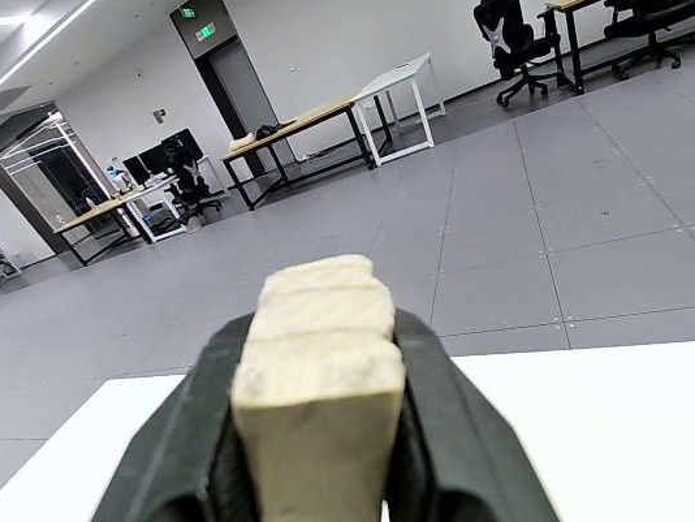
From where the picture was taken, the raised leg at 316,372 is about 5.9 cm away.
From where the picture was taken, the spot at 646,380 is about 37.1 cm away.
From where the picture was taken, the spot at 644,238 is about 151.7 cm away.
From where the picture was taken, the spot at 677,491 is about 29.3 cm away.
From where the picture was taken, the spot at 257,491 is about 6.2 cm away.
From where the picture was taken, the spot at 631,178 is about 187.2 cm away.
